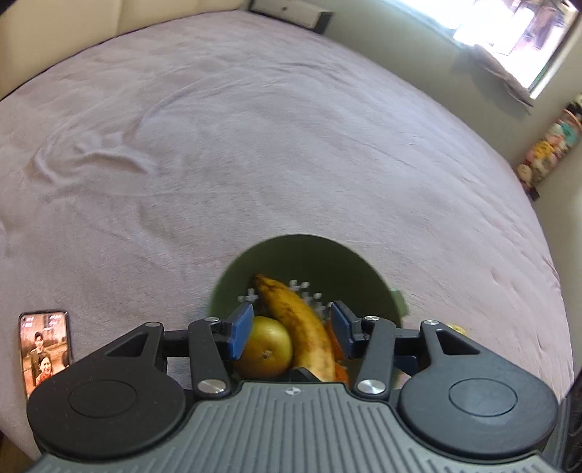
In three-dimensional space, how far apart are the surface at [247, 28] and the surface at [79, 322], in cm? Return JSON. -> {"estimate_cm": 119.3}
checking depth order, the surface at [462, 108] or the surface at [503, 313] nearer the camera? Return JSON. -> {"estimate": "surface at [503, 313]"}
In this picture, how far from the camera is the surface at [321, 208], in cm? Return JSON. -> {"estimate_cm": 41.1}
